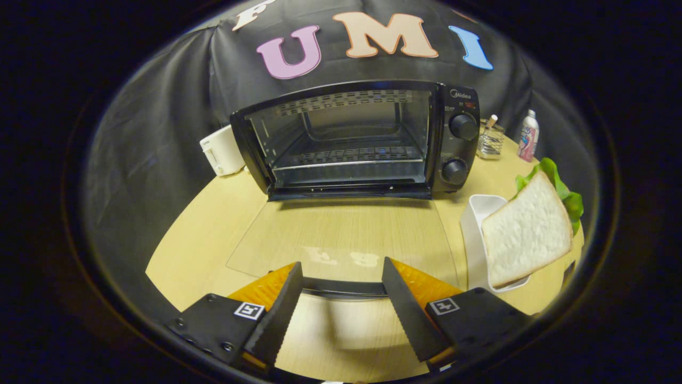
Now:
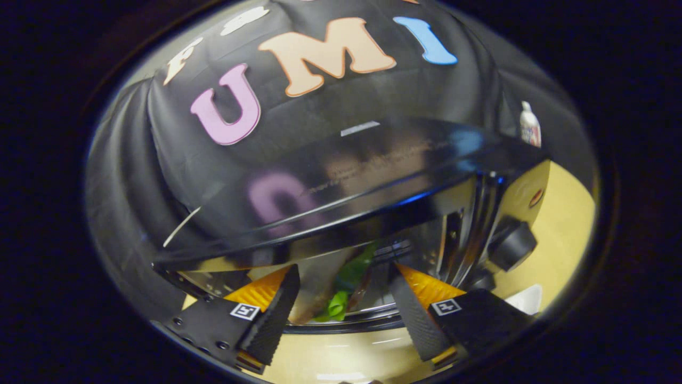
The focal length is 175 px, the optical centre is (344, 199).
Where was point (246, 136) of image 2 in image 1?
[301, 75]
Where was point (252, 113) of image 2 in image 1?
[312, 61]
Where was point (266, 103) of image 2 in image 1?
[326, 56]
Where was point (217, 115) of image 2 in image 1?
[280, 56]
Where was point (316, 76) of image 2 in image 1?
[373, 48]
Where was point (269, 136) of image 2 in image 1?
[321, 80]
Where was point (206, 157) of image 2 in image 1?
[256, 85]
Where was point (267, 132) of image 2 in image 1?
[320, 76]
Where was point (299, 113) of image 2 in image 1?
[351, 69]
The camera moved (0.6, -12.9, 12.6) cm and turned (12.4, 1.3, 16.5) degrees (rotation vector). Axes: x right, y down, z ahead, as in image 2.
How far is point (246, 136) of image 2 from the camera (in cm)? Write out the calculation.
Match in image 1: (301, 75)
Lens distortion: too large to triangulate
Estimated depth ≈ 48.1 cm
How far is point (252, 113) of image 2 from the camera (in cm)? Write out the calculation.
Match in image 1: (312, 61)
Lens distortion: too large to triangulate
Estimated depth ≈ 43.6 cm
